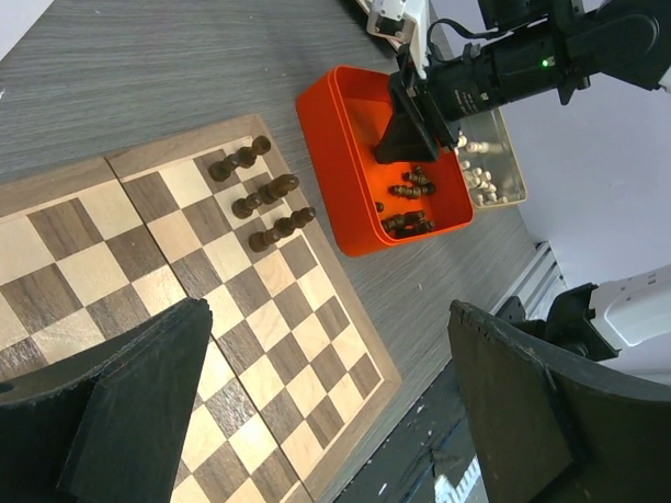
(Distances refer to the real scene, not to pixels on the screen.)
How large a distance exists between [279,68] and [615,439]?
45.0 cm

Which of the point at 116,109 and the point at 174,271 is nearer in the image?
the point at 174,271

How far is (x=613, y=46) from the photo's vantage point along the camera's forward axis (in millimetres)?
319

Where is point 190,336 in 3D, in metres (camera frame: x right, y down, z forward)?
(-0.043, 0.025, 0.127)

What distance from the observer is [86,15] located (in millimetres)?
320

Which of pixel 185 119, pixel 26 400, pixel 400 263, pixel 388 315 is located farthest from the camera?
pixel 400 263

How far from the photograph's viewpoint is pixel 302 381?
338mm

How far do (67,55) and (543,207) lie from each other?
0.754m

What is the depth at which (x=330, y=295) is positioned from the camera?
0.381 metres

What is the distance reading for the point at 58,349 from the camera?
0.237m

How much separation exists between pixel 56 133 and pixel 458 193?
1.370 feet

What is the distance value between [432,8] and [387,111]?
0.314 m

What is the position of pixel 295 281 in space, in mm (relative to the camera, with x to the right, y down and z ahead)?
(-33, 25, 358)

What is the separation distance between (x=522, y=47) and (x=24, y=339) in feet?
1.351

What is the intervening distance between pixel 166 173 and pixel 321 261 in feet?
0.487

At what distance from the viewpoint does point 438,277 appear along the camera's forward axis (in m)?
0.540

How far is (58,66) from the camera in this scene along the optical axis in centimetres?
29.8

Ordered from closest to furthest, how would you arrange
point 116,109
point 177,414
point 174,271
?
point 177,414 → point 174,271 → point 116,109

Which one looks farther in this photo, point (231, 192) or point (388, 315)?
point (388, 315)

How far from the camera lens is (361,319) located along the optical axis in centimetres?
39.9

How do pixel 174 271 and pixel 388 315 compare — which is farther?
pixel 388 315

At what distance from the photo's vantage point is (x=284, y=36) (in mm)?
460

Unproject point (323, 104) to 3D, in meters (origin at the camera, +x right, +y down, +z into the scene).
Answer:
(-0.011, -0.142, 0.418)
